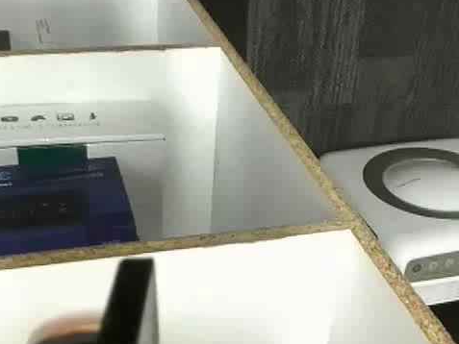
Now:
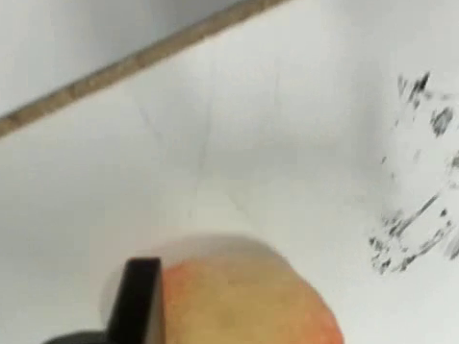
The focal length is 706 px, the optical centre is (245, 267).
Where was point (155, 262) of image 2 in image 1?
moved
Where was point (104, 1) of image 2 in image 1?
out of view
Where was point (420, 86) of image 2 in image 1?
out of view
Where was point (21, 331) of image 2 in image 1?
out of view
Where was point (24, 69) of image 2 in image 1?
out of view
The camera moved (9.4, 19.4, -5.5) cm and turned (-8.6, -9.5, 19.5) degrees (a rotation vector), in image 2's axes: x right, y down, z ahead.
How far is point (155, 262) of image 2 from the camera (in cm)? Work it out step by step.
Match in image 1: it moved, so can't triangulate
Depth by eye ≈ 15.1 cm
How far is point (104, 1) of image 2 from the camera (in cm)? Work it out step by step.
Match in image 1: out of view, so can't triangulate
Depth by eye ≈ 47.3 cm
